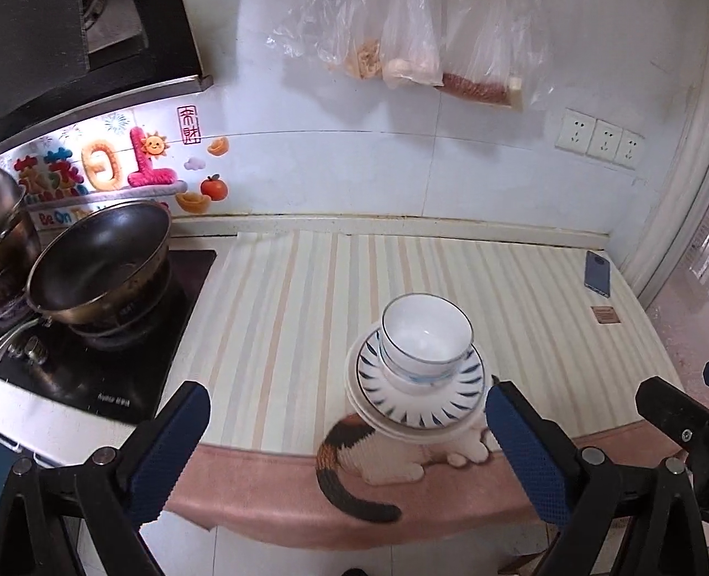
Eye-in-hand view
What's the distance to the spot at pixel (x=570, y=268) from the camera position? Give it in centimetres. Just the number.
69

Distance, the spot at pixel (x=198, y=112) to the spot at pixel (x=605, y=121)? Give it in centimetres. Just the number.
83

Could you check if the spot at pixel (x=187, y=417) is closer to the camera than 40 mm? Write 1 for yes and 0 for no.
0

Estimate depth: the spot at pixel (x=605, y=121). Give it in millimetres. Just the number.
512

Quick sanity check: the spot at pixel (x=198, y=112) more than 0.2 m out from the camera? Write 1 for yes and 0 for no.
1

